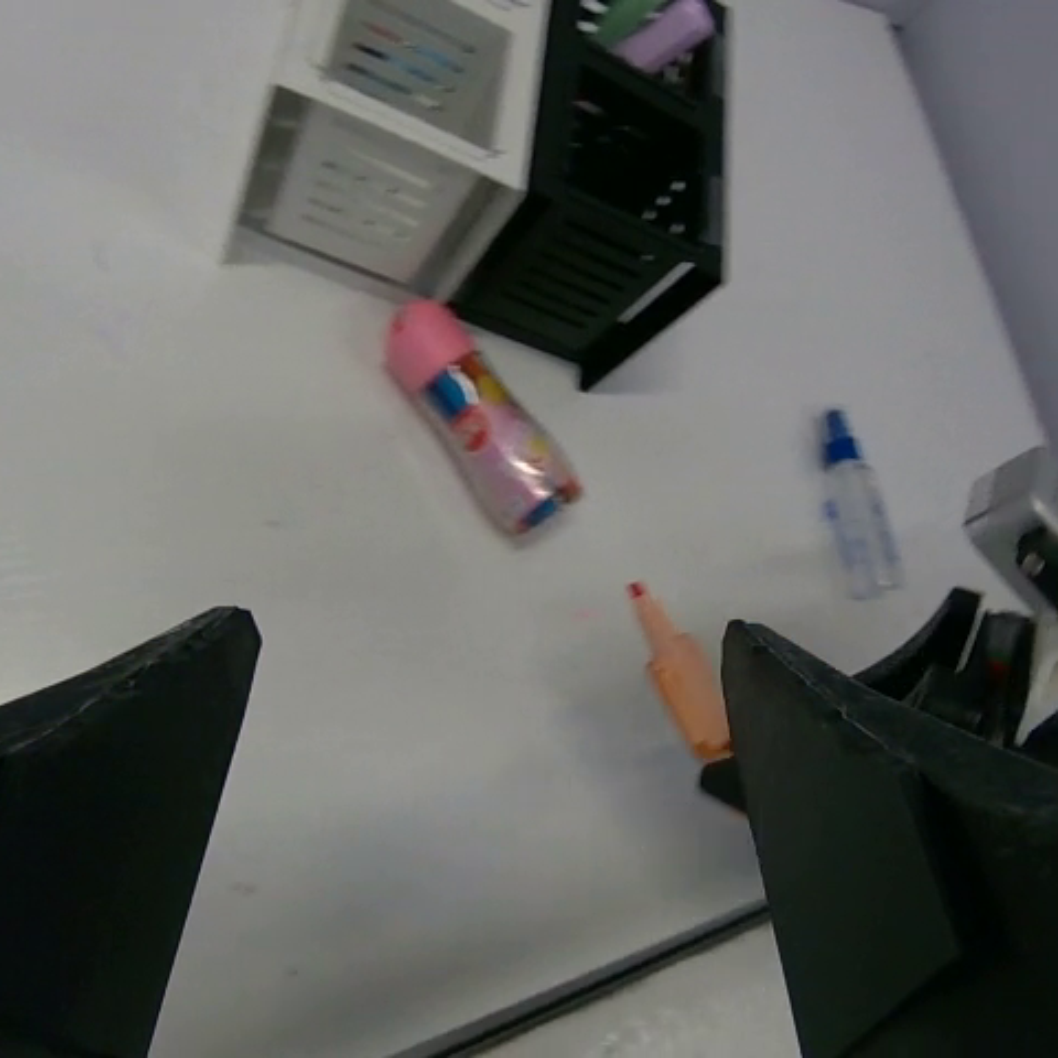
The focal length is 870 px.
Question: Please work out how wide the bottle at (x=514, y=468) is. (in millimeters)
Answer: 41 mm

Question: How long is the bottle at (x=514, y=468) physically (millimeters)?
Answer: 128 mm

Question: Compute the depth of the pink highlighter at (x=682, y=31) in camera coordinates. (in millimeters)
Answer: 446 mm

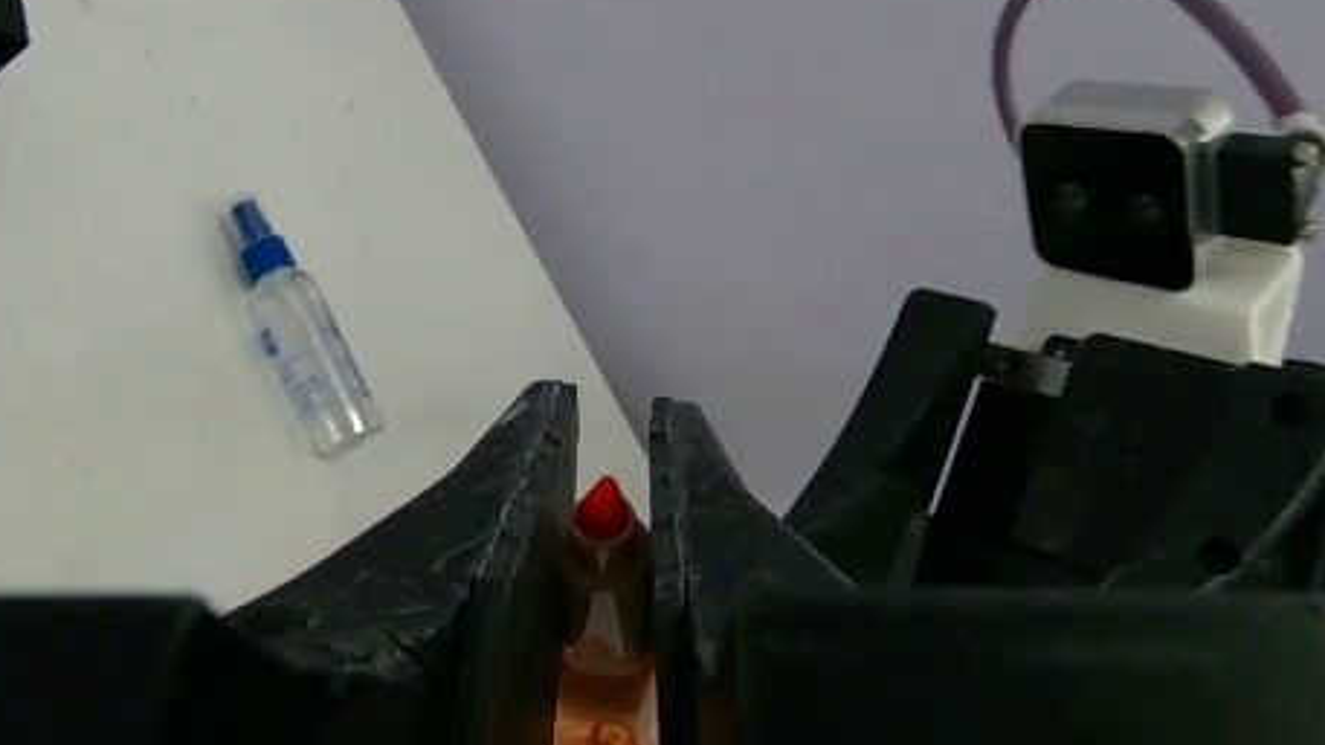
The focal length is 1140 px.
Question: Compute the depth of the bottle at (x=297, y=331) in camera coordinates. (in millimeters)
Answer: 540 mm

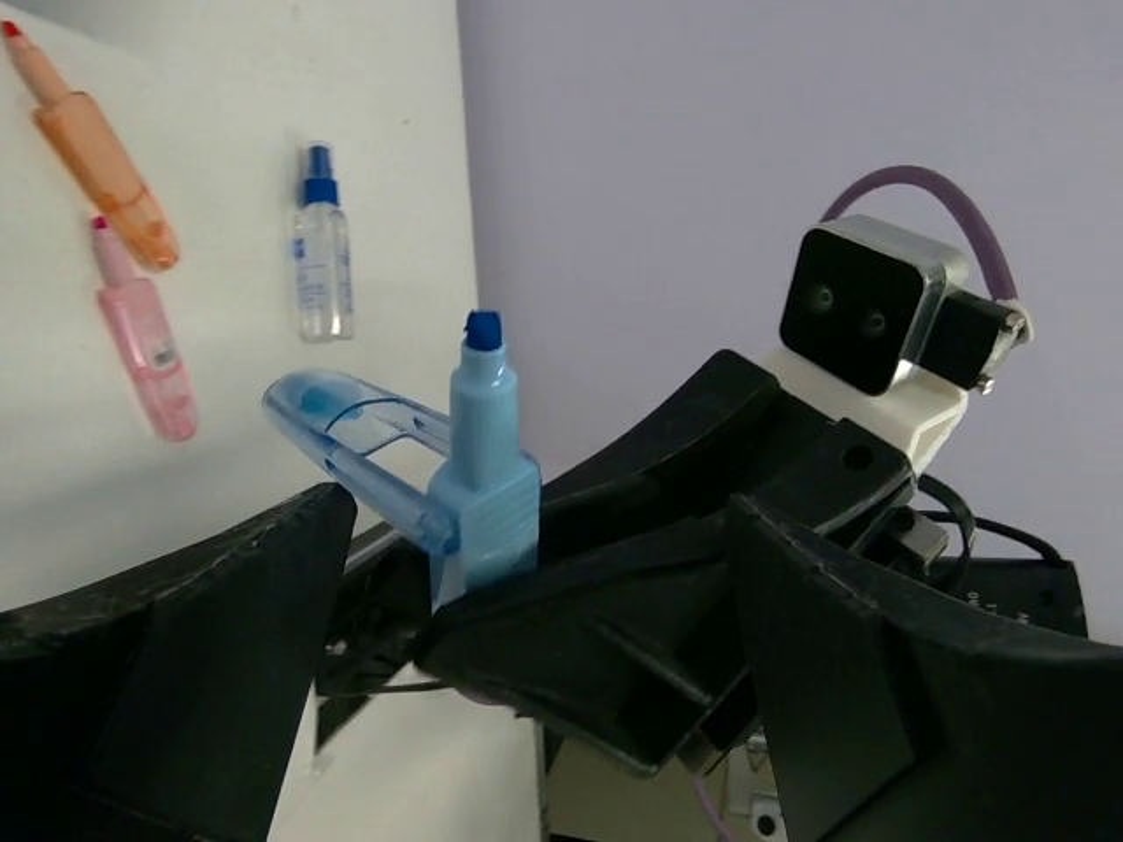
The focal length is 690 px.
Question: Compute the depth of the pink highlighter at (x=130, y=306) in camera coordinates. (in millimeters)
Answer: 329 mm

